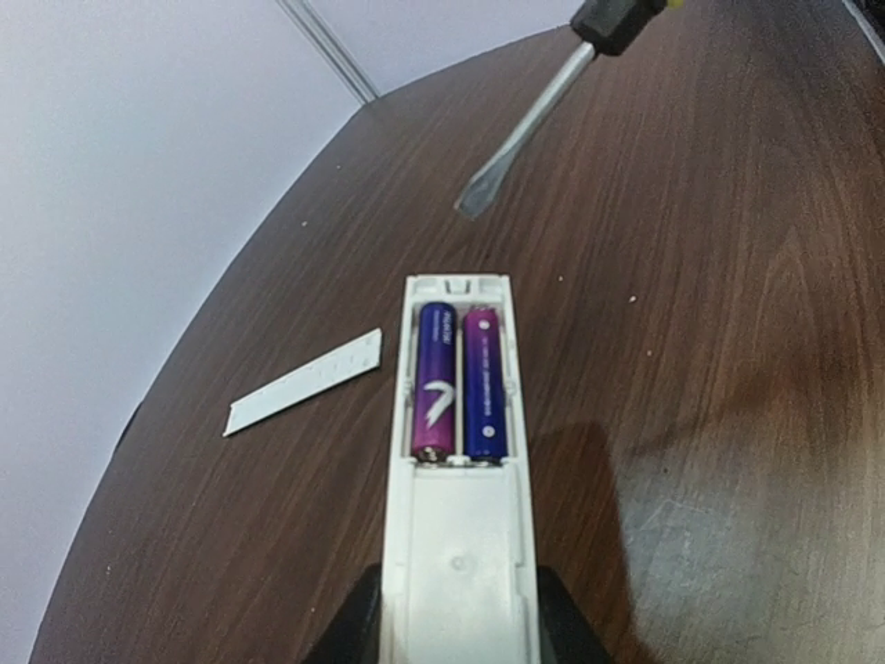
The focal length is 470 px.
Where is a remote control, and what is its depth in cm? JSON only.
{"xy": [457, 554], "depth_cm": 8.1}
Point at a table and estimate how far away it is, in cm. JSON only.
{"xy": [719, 346], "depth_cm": 15.8}
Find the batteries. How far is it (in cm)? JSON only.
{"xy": [481, 385], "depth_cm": 10.7}
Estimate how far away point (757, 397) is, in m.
0.139
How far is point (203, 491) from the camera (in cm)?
29.3
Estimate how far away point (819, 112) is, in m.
0.187
